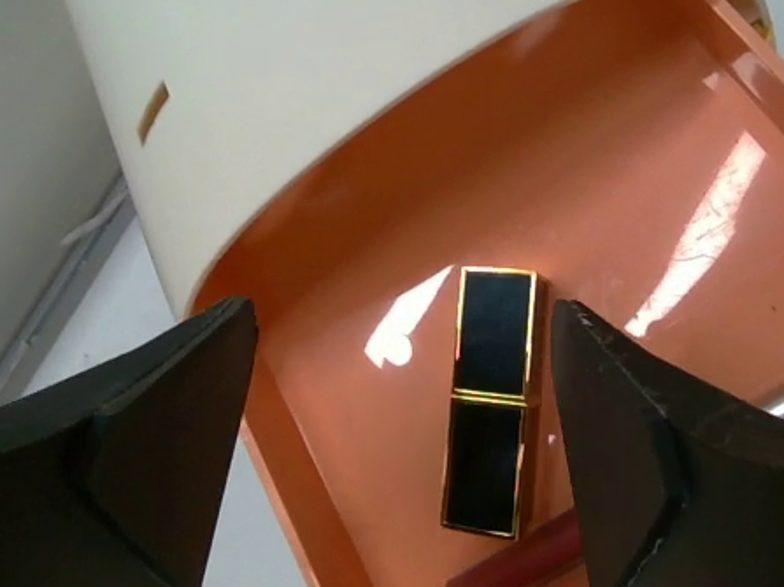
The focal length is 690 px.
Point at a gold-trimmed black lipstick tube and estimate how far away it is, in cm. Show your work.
Location: (493, 414)
Edge pixels: (483, 534), (504, 268)
Size in pixels = sqrt((504 - 483)^2 + (534 - 268)^2) = 267 px
Real size: about 7.3 cm
Distance from the camera = focal length * real size / size in pixels = 690 * 7.3 / 267 = 18.9 cm
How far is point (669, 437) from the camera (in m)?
0.077
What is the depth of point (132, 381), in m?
0.096
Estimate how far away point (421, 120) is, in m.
0.235
